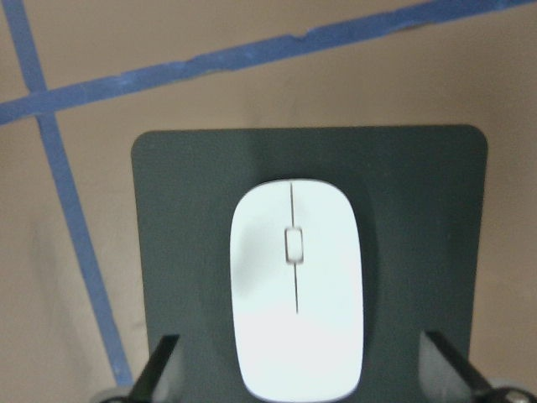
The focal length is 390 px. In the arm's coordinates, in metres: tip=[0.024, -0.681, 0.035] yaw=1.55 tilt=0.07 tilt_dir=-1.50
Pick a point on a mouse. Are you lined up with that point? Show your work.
Mouse: at (296, 295)
Where the gripper would land: (298, 322)
Offset right in the image ≈ 0.000 m
Offset up in the image ≈ 0.014 m
Image right, in the arm's axes = (cos(yaw), sin(yaw)) = (cos(1.55), sin(1.55)) = (0.021, 1.000)
Image up, in the arm's axes = (-sin(yaw), cos(yaw)) = (-1.000, 0.021)
Move = offset right × image right + offset up × image up = 0.000 × (0.021, 1.000) + 0.014 × (-1.000, 0.021) = (-0.014, 0.000) m
Target = tip + move = (0.024, -0.681) + (-0.014, 0.000) = (0.010, -0.681) m
Distance to move = √((-0.014)² + 0.000²) = 0.014 m
Lined up (within 0.02 m)? 0.014 < 0.02, so yes
